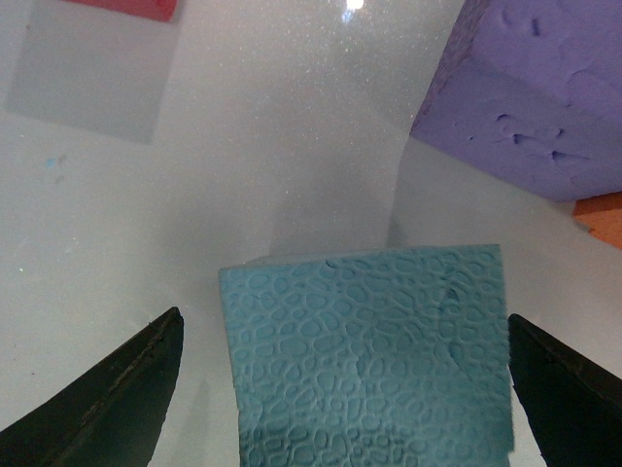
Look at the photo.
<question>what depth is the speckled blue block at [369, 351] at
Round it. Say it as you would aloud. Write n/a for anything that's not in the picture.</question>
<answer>Eight centimetres.</answer>
